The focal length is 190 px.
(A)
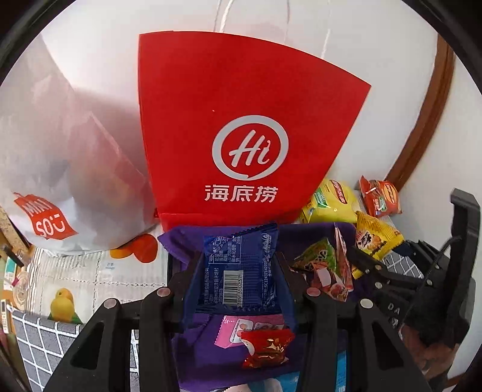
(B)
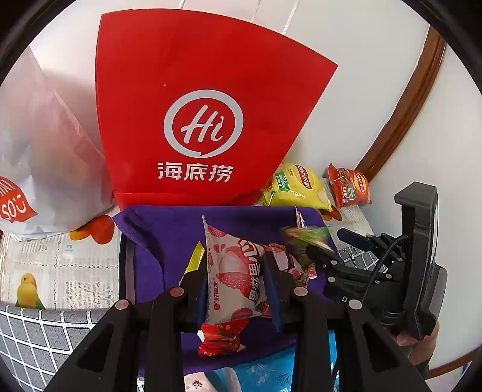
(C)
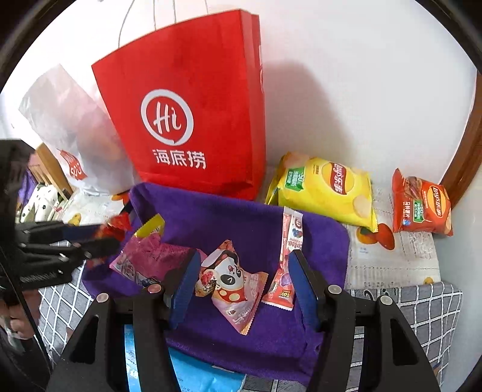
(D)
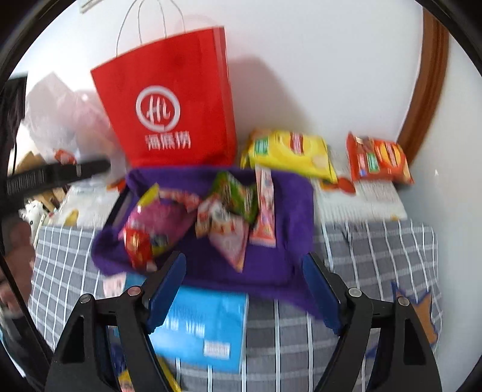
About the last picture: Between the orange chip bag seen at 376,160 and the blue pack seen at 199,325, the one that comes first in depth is the blue pack.
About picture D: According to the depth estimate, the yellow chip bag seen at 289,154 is 335 mm from the camera.
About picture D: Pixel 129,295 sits 62 mm from the camera.
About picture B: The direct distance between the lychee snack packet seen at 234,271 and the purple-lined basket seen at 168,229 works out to 171 mm.
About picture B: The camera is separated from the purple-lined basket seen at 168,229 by 249 mm.
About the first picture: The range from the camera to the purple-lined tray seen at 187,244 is 248 mm.
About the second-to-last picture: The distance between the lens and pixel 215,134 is 204 mm.
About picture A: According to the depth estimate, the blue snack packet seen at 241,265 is 108 mm from the camera.
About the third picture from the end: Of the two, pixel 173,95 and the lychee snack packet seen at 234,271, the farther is pixel 173,95.
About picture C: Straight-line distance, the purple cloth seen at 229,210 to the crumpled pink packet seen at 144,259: 136 mm.
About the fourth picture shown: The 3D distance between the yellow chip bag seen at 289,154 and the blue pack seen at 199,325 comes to 311 mm.
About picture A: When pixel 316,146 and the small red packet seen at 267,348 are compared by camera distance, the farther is pixel 316,146.
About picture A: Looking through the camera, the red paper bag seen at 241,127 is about 167 mm away.
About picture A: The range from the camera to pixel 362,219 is 183 mm.
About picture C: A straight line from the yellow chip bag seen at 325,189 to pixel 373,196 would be 142 mm long.
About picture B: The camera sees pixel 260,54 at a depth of 120 mm.
